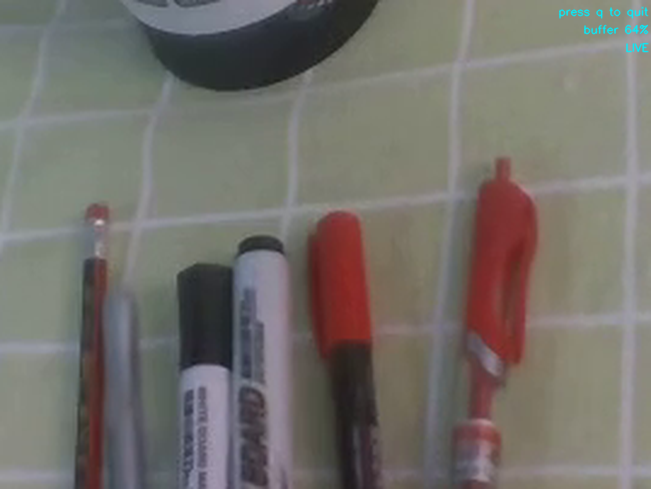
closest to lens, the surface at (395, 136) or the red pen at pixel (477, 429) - the red pen at pixel (477, 429)
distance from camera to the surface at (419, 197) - 0.397 m
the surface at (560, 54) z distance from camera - 0.405 m
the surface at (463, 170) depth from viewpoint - 0.396 m
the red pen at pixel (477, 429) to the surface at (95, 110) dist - 0.180 m
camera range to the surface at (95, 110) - 0.458 m
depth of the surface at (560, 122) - 0.393 m
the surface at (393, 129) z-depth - 0.412 m
